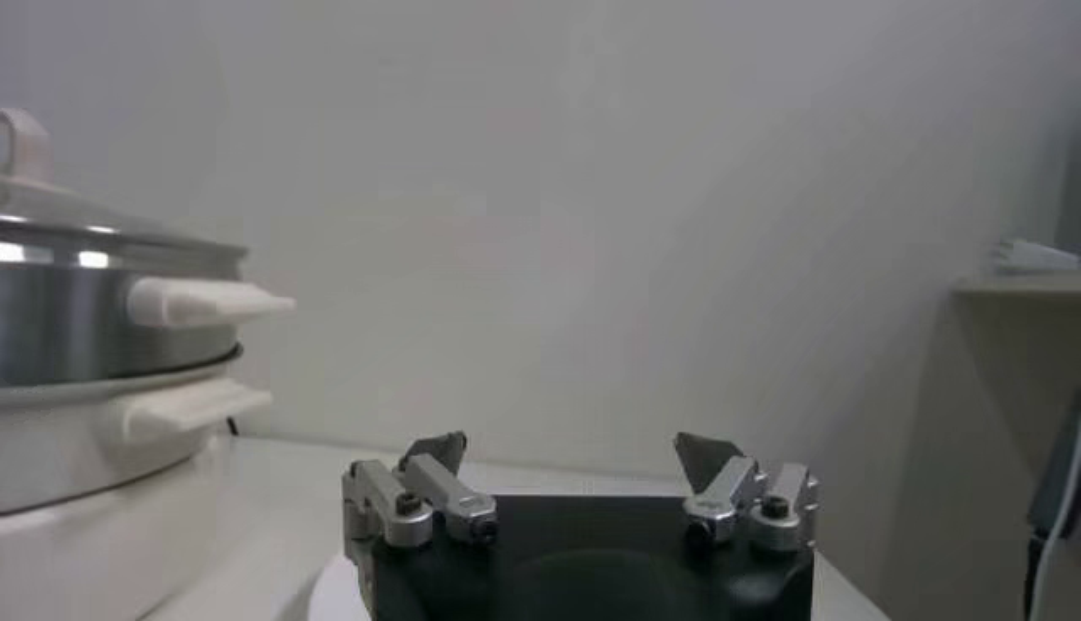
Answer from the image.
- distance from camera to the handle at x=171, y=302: 27.1 cm
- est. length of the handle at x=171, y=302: 8.9 cm
